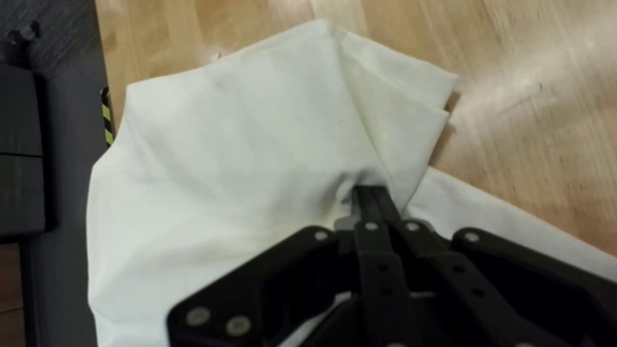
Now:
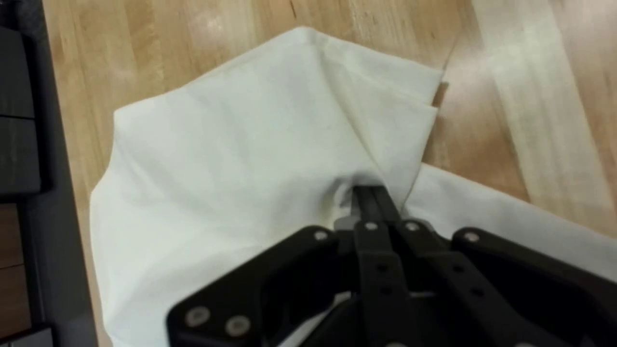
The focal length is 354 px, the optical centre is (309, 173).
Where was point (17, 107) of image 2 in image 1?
[23, 145]
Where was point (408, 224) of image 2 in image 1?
on the gripper
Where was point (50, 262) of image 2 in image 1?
[51, 305]
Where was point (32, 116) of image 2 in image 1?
[39, 154]
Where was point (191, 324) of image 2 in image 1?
on the gripper
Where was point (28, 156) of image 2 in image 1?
[34, 194]
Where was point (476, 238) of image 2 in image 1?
on the gripper
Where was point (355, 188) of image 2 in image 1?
moved
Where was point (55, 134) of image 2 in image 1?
[62, 171]
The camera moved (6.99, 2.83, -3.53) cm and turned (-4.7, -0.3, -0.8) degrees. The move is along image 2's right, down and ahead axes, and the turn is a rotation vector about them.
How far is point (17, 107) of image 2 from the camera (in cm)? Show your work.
In image 1: (23, 145)
Lens distortion: small
Without the rotation = (23, 145) rotated by (4.7, 0.3, 0.8) degrees = (24, 112)
Disparity in x = 24 - 17 = 7 px, too small to triangulate
Estimated depth ≈ 179.4 cm
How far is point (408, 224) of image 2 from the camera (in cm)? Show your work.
In image 1: it moves with the camera, so can't triangulate
Estimated depth ≈ 12.7 cm
